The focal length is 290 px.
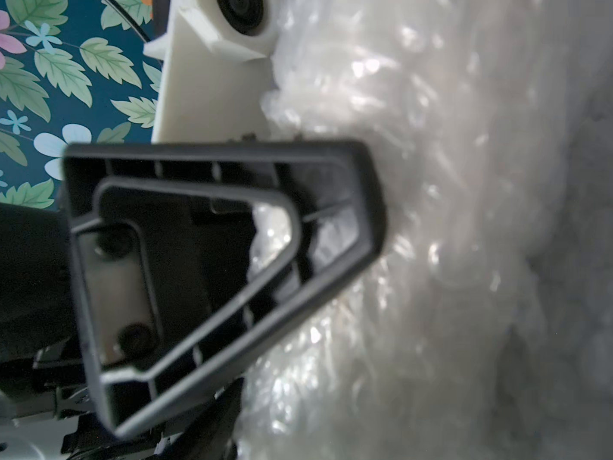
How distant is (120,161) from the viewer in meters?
0.074

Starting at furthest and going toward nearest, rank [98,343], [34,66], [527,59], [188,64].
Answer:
[34,66]
[188,64]
[98,343]
[527,59]

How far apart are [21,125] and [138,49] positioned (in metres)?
0.196

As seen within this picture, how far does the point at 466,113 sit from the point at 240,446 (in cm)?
8.1

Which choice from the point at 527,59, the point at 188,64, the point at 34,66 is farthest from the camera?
the point at 34,66

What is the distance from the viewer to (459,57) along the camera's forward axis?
0.046 m

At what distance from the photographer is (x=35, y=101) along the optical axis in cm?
49.9

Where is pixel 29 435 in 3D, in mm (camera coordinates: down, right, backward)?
(157, -222, -285)

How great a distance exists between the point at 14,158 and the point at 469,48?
0.669 m

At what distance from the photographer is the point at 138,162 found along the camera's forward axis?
0.234 ft

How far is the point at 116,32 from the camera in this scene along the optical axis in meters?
0.484

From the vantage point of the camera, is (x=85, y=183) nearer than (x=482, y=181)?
No

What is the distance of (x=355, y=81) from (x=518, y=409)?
8.0 cm

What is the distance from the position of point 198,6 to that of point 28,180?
596 mm

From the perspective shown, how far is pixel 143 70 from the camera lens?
51.3 centimetres

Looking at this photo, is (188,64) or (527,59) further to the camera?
(188,64)

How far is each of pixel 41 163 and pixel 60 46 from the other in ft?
0.558

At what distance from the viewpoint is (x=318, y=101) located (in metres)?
0.055

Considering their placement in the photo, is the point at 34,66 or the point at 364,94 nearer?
the point at 364,94

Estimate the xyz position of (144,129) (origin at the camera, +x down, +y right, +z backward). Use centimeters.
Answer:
(-16.1, -26.8, -55.2)

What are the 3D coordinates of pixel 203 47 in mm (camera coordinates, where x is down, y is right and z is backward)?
(-60, -35, -111)

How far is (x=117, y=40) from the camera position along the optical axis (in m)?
0.489

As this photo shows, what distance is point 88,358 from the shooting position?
8.0 centimetres
